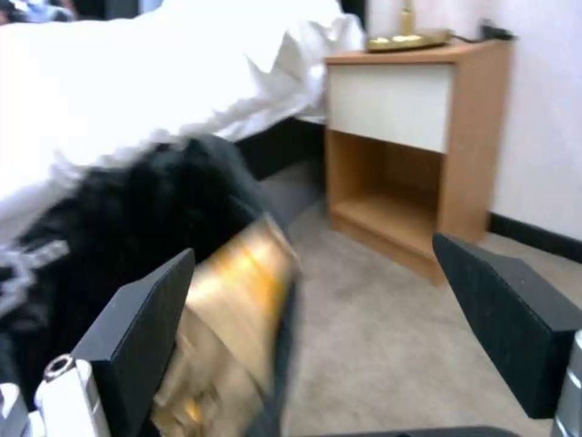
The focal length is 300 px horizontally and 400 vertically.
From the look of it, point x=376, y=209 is 99.3 centimetres from the camera.
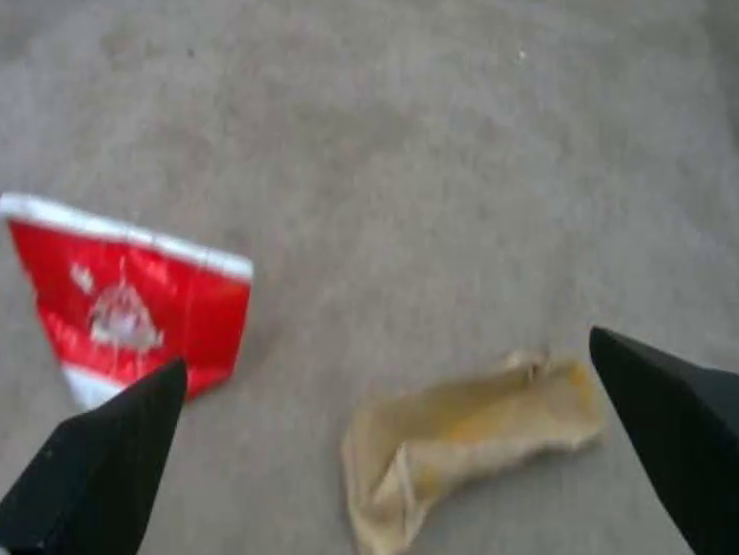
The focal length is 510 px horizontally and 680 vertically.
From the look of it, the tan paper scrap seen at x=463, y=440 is 30.7 centimetres from the camera.
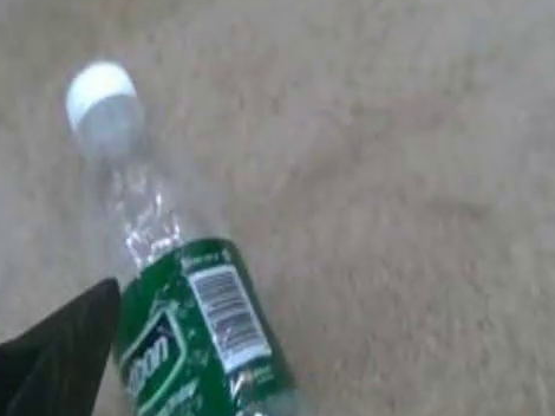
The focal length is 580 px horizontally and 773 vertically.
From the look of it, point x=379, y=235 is 27.5 centimetres from the camera.
